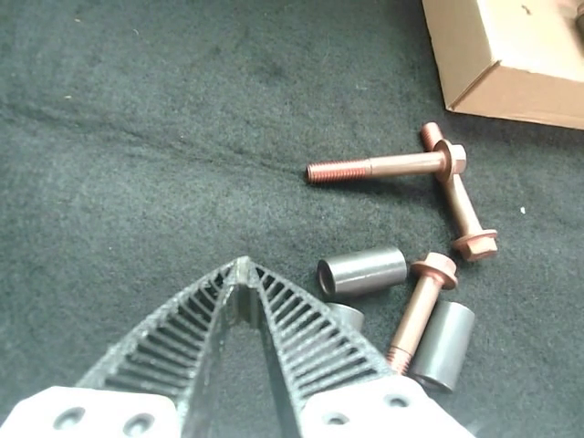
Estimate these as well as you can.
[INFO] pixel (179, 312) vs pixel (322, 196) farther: pixel (322, 196)
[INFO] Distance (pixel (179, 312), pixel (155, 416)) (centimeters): 3
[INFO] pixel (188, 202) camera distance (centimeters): 17
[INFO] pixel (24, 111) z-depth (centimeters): 17
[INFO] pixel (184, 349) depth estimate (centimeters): 9
